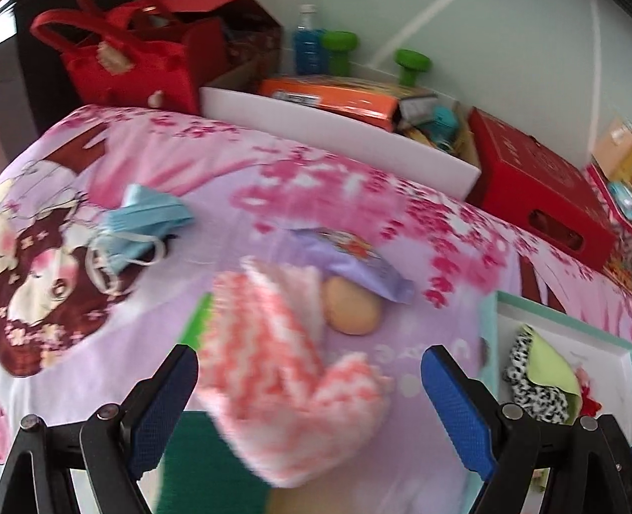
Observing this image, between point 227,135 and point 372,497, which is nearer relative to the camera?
point 372,497

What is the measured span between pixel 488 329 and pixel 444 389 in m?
0.178

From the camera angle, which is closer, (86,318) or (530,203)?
(86,318)

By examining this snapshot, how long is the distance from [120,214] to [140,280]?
0.056 metres

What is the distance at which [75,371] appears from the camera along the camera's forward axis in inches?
6.32

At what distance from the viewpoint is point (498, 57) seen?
455mm

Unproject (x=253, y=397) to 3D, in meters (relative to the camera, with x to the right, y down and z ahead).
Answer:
(-0.036, 0.080, 0.160)

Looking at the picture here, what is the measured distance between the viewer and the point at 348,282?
0.236m

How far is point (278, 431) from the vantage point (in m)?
0.127

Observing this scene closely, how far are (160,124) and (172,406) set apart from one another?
16.07 inches

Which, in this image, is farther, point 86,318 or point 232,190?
point 232,190

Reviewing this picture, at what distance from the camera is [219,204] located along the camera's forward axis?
284 mm

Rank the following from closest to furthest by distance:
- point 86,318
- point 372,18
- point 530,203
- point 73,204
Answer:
point 86,318
point 73,204
point 530,203
point 372,18

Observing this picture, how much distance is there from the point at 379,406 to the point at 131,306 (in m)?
0.191

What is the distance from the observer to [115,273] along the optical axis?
0.204 metres

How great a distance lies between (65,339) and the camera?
17.2 cm

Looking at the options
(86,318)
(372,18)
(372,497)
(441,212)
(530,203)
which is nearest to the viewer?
(372,497)

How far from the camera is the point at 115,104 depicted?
418 millimetres

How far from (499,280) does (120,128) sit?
20.53 inches

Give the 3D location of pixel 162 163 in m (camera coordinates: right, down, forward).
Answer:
(-0.175, -0.108, 0.310)

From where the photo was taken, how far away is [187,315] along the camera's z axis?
0.686 ft

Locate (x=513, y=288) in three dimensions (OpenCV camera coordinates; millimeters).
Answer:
(220, 33, 289)

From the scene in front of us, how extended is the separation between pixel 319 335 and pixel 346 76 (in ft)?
1.838
